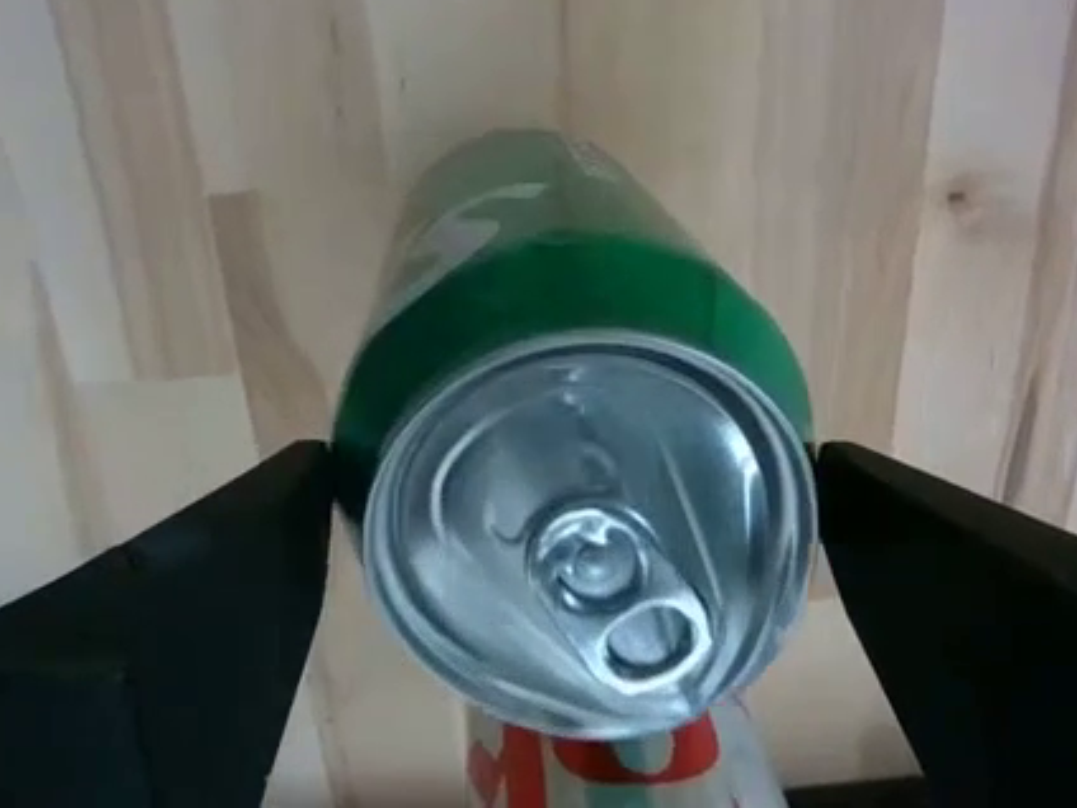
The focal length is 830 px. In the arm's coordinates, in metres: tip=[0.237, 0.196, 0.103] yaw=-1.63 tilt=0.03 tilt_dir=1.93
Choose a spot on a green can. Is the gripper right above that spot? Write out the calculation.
Green can: at (585, 504)
Where the gripper would land: (597, 482)
Offset right in the picture ≈ -0.002 m
Offset up in the picture ≈ 0.008 m, ignoring height (the point only appears below the landing spot because of the viewpoint)
Picture right, in the arm's axes = (cos(yaw), sin(yaw)) = (cos(-1.63), sin(-1.63)) = (-0.059, -0.998)
Picture up, in the arm's axes = (-sin(yaw), cos(yaw)) = (0.998, -0.059)
Move = offset right · picture right + offset up · picture up = -0.002 · (-0.059, -0.998) + 0.008 · (0.998, -0.059) = (0.008, 0.002) m
Target = tip + move = (0.237, 0.196) + (0.008, 0.002) = (0.245, 0.198) m
Length of the move = √(0.008² + 0.002²) = 0.008 m
Lined up (within 0.02 m)? 0.008 < 0.02, so yes
